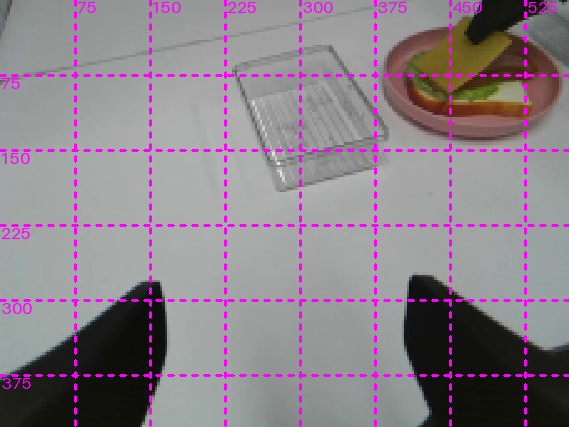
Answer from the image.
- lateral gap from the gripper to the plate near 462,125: Right by 0.207 m.
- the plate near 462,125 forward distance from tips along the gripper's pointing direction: 0.385 m.
